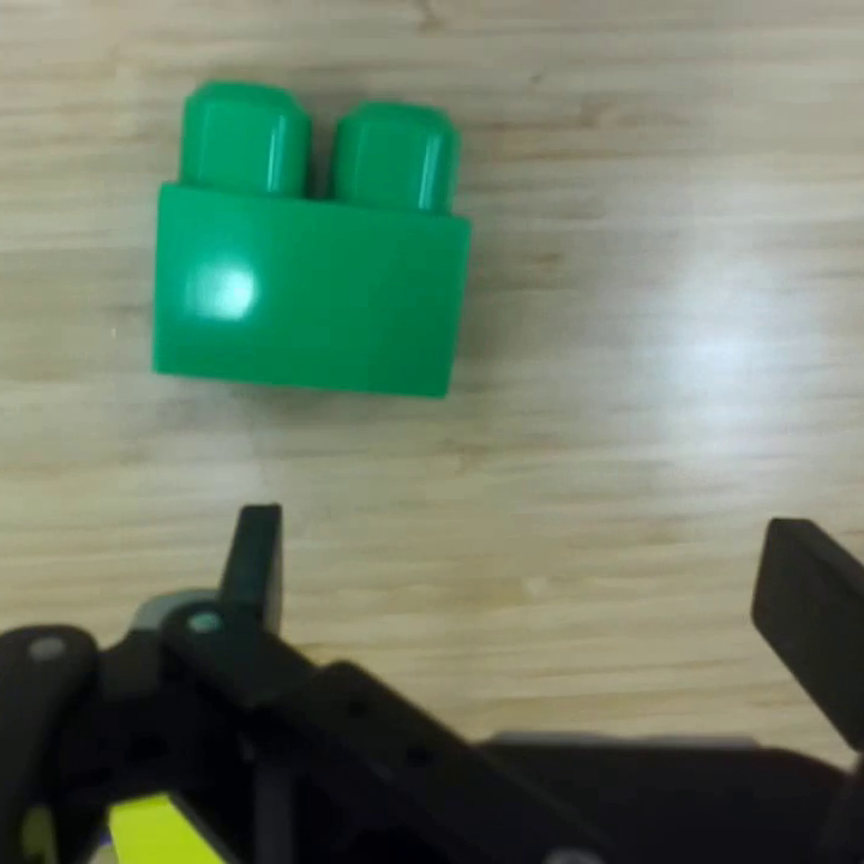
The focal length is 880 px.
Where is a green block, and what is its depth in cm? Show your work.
Location: (322, 293)
Edges: (158, 222), (468, 257)
Apparent size = sqrt((468 - 158)^2 + (257 - 222)^2) = 312 px
Actual size: about 6.3 cm
Depth = focal length * actual size / apparent size = 880 * 6.3 / 312 = 17.8 cm
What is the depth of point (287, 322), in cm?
18.3
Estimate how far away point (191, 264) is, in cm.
17.8
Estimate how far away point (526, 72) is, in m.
0.200
